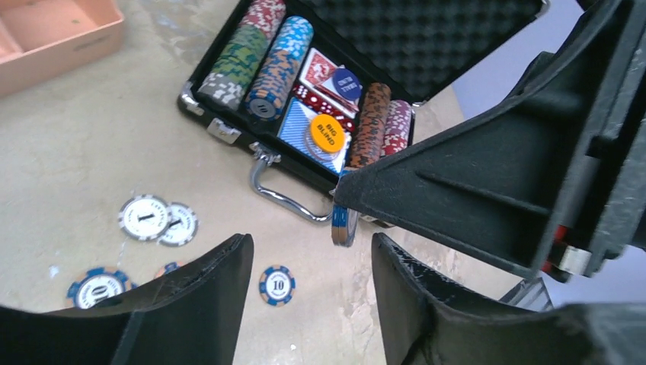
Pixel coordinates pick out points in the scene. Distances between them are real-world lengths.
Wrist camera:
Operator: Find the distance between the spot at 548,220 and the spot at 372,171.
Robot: 6.5 centimetres
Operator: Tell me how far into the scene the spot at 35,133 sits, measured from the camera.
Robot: 25.2 centimetres
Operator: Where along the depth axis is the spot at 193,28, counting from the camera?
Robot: 36.5 centimetres
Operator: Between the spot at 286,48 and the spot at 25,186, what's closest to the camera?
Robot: The spot at 25,186
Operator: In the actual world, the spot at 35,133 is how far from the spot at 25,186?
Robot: 4.4 centimetres
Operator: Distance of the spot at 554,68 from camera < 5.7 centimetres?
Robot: Nope
